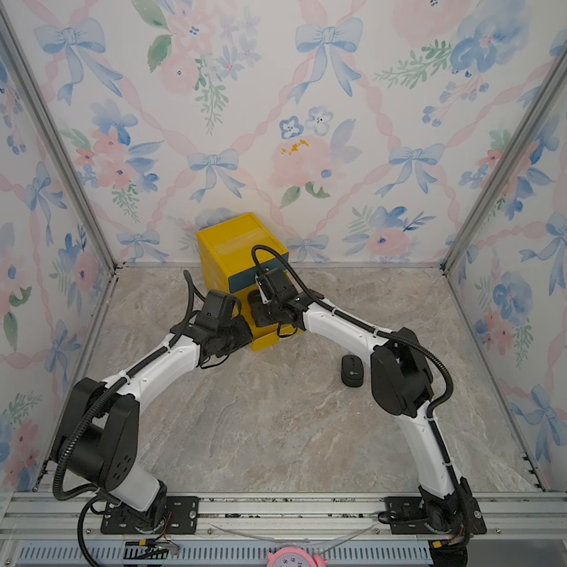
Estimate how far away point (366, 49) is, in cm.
78.7
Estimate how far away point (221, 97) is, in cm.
86.3
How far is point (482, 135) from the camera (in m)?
0.921
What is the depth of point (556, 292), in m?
0.820
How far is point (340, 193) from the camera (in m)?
1.067
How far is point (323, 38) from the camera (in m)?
0.770
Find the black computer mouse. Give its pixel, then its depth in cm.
(352, 365), 96.7 cm
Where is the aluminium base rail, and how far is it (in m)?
(497, 528), 0.744 m
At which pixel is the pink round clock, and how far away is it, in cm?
(285, 556), 69.1 cm
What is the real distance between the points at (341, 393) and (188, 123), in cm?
81.1
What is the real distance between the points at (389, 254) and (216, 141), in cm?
70.1
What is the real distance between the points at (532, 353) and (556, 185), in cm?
41.0
